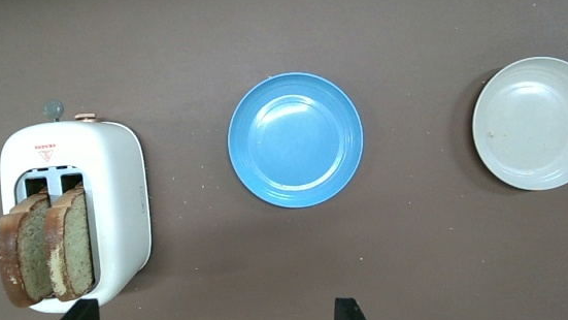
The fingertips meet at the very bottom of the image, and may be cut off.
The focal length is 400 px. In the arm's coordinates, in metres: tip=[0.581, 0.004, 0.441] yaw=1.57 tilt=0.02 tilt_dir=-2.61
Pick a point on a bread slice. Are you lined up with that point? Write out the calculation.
Bread slice: pixel (19, 244)
Where the gripper would land: (240, 179)
Offset right in the image ≈ -0.211 m
Offset up in the image ≈ -0.033 m
Image right, in the arm's axes = (cos(yaw), sin(yaw)) = (cos(1.57), sin(1.57)) = (0.001, 1.000)
Image up, in the arm's axes = (-sin(yaw), cos(yaw)) = (-1.000, 0.001)
Move = offset right × image right + offset up × image up = -0.211 × (0.001, 1.000) + (-0.033) × (-1.000, 0.001) = (0.033, -0.211) m
Target = tip + move = (0.581, 0.004) + (0.033, -0.211) = (0.614, -0.207) m
Distance to move = √(0.033² + (-0.211)²) = 0.214 m
Lined up (within 0.02 m)? 0.214 ≥ 0.02, so no
